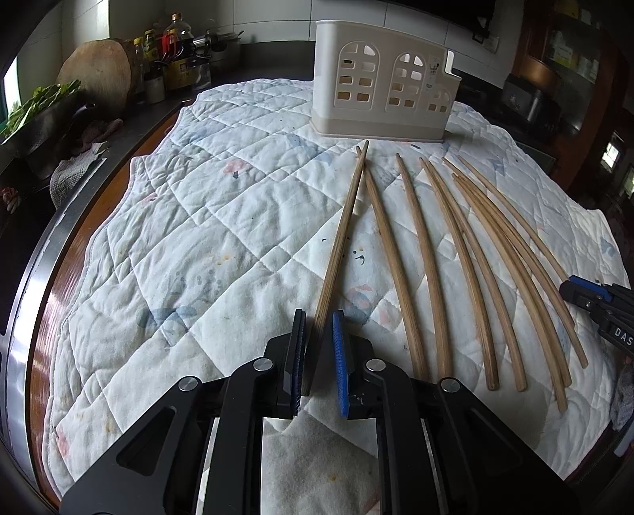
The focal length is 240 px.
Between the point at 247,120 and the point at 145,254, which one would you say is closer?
the point at 145,254

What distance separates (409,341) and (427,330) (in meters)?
0.015

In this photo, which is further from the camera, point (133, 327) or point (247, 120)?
point (247, 120)

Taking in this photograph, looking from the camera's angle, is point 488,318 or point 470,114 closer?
point 488,318

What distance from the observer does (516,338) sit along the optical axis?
0.391ft

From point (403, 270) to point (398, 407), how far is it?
10.5cm

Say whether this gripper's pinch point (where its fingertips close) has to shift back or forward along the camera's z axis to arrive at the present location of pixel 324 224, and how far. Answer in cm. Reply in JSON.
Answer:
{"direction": "forward", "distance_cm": 4.0}

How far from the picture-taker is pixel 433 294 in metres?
0.136

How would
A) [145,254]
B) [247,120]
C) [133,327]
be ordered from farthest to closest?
1. [247,120]
2. [145,254]
3. [133,327]

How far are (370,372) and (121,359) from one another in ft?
0.449

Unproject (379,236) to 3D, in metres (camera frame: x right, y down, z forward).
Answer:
(0.041, -0.014, 0.165)

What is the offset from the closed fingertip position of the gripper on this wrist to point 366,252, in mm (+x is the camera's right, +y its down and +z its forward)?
(31, -37, 26)

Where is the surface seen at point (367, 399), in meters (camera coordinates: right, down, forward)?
(0.014, 0.042, 0.062)

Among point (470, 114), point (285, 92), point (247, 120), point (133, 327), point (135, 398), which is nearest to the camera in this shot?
point (135, 398)

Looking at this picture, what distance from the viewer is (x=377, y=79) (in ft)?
0.686

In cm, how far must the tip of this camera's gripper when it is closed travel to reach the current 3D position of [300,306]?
1.3

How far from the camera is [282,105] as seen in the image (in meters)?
0.337

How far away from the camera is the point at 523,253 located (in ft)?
0.538

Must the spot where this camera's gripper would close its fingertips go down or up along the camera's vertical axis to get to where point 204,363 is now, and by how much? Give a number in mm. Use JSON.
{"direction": "down", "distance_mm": 20}

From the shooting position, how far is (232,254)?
0.150m

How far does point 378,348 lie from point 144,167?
0.914 feet

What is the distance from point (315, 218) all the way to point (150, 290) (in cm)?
12.5

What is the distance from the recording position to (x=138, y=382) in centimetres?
9.2

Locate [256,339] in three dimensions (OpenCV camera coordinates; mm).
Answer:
(-32, 43, 118)

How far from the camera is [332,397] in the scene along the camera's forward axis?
0.336ft

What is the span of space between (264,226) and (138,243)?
104 mm

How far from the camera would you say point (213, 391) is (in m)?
0.063
